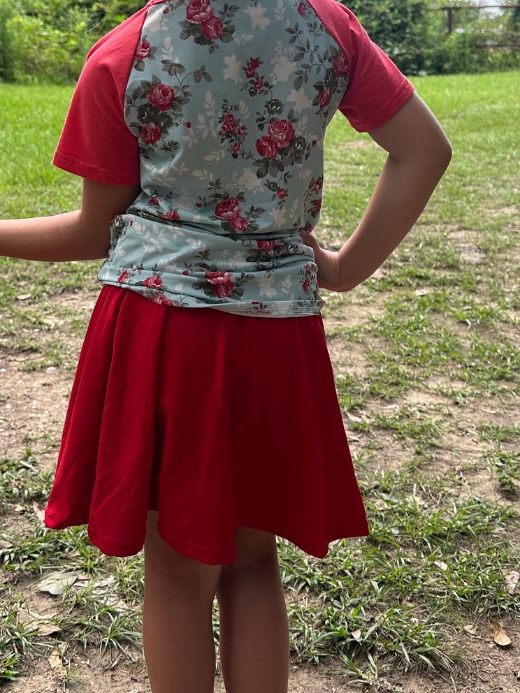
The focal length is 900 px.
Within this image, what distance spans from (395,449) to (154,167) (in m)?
1.67

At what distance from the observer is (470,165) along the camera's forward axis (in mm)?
6668

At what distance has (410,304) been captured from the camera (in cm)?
379

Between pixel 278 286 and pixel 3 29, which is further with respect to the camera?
pixel 3 29

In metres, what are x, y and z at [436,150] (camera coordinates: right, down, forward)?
(0.24, -0.26, 1.20)

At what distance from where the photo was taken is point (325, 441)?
3.98 ft

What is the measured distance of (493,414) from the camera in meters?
2.83

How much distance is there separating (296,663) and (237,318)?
963 millimetres

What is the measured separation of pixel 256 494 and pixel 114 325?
10.9 inches

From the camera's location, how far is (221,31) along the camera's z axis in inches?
40.9

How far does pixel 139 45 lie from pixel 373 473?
1.63 m

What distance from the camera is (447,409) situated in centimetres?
286

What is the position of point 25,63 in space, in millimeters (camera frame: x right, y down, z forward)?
(-3083, -3716, 11403)

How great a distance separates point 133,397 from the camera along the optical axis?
1.12 meters

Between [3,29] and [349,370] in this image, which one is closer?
[349,370]

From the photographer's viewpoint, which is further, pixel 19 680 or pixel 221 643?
pixel 19 680

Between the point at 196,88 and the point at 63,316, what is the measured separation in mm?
2535

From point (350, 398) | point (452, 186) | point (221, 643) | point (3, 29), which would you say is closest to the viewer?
point (221, 643)

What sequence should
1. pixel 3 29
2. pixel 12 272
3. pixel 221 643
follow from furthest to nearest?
pixel 3 29 → pixel 12 272 → pixel 221 643

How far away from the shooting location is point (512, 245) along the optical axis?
15.3ft

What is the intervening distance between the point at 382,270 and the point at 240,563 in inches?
121

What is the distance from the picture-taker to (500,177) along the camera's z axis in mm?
6253

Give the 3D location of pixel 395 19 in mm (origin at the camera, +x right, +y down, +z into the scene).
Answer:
(2660, -6402, 17093)
